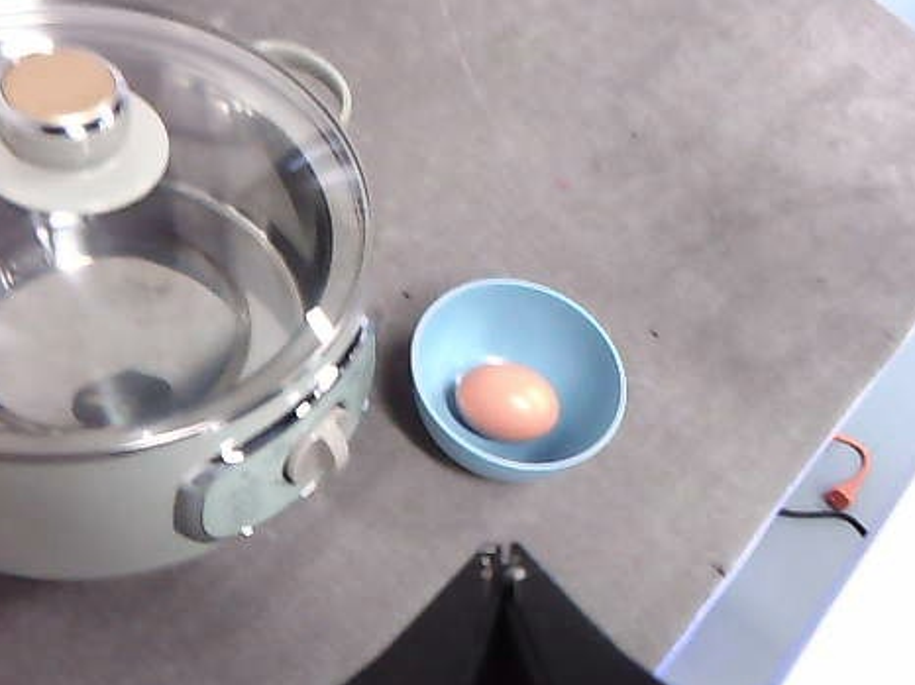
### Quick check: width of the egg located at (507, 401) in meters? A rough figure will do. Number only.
0.06

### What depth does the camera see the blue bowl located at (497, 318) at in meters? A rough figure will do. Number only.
0.52

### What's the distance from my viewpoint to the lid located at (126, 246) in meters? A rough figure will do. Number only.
0.47

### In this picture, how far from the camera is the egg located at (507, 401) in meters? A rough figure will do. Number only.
0.50

